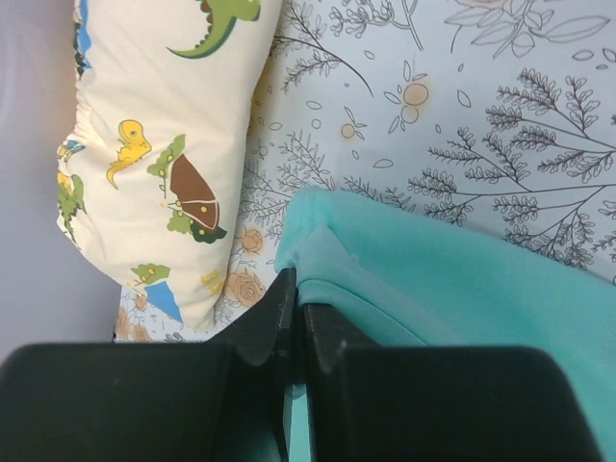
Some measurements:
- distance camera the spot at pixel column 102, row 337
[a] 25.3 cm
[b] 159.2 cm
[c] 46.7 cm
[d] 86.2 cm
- [c] 46.7 cm
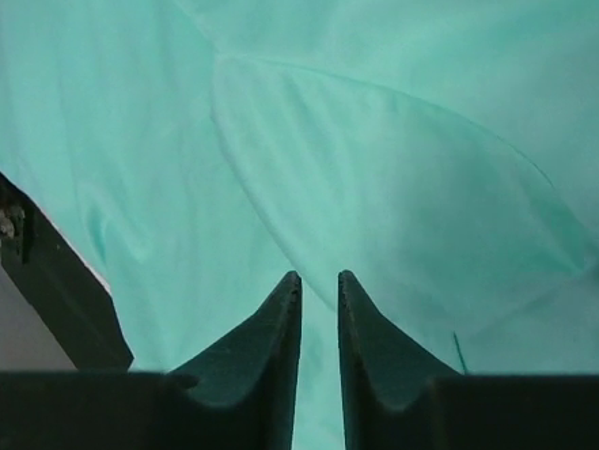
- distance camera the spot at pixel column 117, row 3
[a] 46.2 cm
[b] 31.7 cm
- [b] 31.7 cm
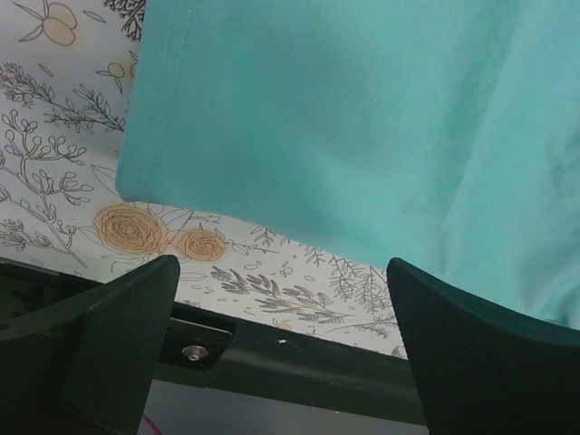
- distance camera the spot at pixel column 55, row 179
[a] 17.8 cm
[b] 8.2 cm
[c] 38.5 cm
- [a] 17.8 cm
